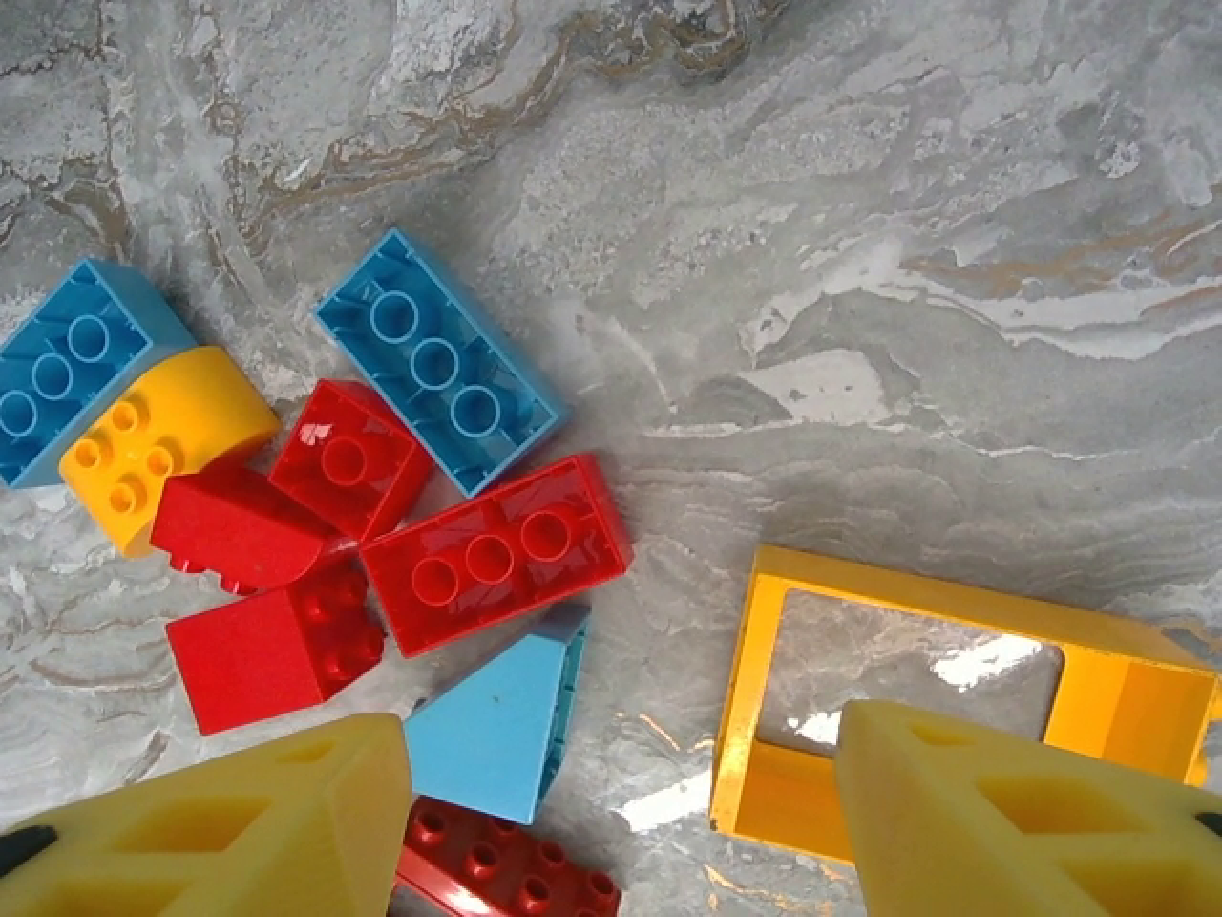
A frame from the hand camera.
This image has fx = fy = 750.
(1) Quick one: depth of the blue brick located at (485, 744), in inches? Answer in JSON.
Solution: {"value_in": 7.2}
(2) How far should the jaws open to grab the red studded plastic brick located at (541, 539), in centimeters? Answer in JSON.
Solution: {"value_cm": 3.1}
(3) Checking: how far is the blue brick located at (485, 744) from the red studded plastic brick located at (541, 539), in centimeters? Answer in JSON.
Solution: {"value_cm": 5.2}
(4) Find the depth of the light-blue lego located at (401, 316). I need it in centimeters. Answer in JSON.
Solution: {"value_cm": 19.6}
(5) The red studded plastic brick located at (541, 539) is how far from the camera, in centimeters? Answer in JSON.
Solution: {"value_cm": 18.7}
